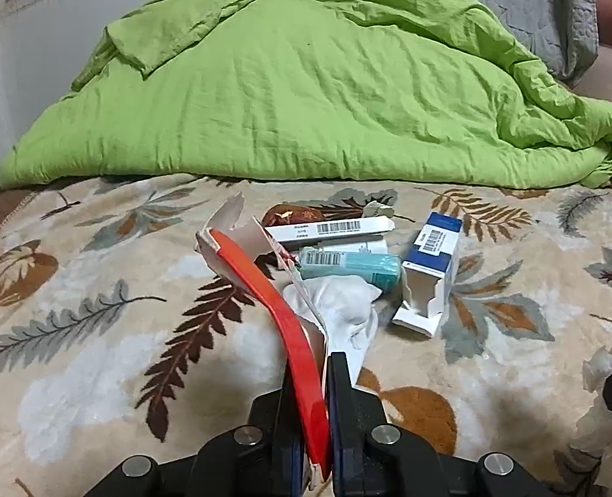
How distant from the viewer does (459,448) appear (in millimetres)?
168

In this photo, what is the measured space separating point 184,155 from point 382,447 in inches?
19.70

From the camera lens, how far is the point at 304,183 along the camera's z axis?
0.509 m

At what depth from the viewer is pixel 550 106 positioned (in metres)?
0.549

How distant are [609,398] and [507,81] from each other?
69.4 centimetres

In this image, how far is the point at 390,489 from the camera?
0.061 metres

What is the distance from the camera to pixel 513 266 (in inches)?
12.67

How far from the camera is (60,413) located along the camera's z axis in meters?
0.178

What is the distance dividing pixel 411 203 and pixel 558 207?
0.851 ft

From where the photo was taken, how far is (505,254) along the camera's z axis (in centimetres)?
34.3

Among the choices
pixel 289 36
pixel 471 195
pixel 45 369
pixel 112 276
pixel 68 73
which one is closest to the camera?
pixel 45 369

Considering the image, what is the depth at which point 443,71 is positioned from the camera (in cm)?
58.7

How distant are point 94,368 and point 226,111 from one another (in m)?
0.412

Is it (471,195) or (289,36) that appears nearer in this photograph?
(471,195)

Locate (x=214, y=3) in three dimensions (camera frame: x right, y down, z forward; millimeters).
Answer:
(-170, -451, 539)

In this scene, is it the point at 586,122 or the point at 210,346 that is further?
the point at 586,122

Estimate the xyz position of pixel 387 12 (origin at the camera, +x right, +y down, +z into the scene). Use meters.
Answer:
(0.165, -0.502, 0.635)

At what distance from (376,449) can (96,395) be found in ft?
0.668

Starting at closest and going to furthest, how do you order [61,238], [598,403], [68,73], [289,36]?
1. [598,403]
2. [61,238]
3. [289,36]
4. [68,73]

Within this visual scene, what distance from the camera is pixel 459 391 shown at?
0.669 ft

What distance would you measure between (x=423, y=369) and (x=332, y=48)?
0.558m

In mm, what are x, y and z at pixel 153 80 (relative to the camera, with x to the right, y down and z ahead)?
(-249, -276, 509)

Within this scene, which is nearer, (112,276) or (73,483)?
(73,483)
